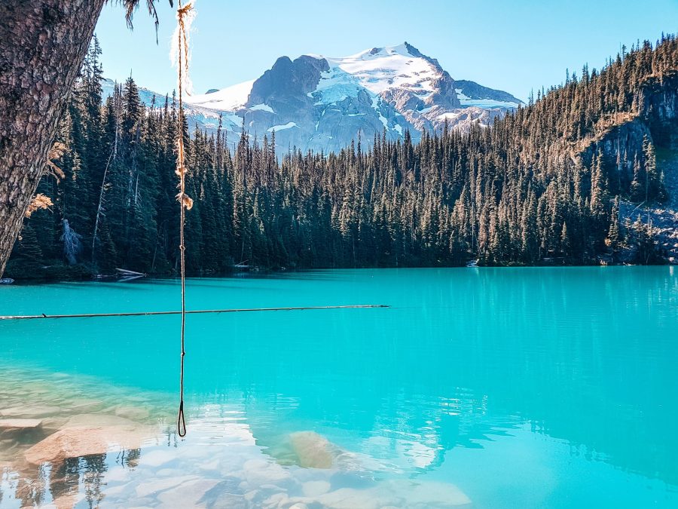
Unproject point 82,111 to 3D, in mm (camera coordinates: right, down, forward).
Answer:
(-31196, -17316, 58844)

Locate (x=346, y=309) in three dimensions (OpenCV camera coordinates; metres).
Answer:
(0.46, 3.52, 31.00)

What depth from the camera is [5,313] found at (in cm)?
2594

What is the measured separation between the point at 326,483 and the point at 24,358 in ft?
45.2

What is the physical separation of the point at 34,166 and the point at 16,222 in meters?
0.26

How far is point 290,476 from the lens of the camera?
24.5 feet

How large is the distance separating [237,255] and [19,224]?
74.5m

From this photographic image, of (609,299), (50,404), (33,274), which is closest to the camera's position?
(50,404)

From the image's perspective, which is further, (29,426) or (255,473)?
(29,426)

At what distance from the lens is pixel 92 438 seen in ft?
28.3

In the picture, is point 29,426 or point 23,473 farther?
point 29,426

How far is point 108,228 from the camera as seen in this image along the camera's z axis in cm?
5447

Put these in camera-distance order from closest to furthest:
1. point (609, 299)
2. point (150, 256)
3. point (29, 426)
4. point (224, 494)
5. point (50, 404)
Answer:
point (224, 494), point (29, 426), point (50, 404), point (609, 299), point (150, 256)

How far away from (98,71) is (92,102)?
33.1ft

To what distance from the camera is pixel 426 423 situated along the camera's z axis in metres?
10.6

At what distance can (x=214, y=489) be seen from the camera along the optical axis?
6996 millimetres

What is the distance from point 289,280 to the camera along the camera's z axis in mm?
56344

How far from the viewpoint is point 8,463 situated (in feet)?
24.4

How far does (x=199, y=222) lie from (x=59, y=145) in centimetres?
5145

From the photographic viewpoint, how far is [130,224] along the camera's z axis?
57.0 m

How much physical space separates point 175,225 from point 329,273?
24.8 meters

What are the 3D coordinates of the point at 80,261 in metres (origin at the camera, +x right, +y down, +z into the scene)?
(-27.61, 0.72, 51.62)

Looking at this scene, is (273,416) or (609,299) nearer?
(273,416)
